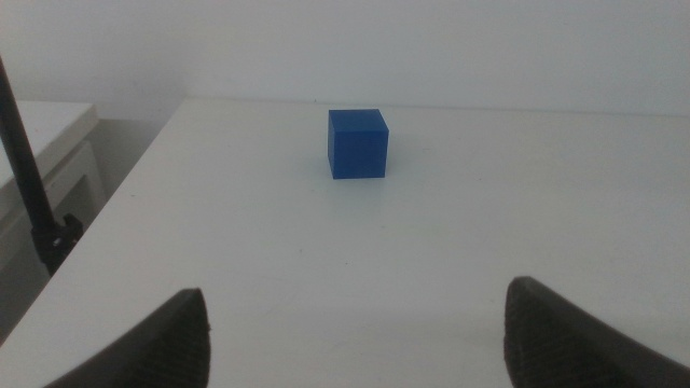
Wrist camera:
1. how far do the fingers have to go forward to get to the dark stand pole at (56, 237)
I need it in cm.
32.1 cm along the approach axis.
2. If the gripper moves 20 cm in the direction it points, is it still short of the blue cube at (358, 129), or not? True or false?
true
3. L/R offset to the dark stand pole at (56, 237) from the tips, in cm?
Something like 27.8 cm left.
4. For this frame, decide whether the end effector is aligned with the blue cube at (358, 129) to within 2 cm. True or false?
false
